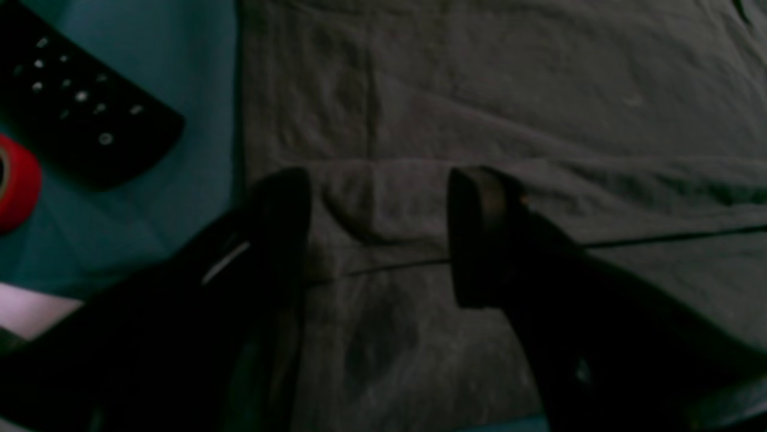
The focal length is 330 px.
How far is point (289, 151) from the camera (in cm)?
16.8
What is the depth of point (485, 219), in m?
0.075
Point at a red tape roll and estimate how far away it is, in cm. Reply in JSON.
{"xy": [15, 180], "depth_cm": 14.2}
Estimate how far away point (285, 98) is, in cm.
17.4
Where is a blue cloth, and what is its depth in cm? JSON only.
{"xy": [191, 54], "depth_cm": 17.4}
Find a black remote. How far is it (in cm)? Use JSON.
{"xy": [83, 101], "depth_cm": 14.8}
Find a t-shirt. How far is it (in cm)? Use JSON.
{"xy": [509, 108], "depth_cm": 18.6}
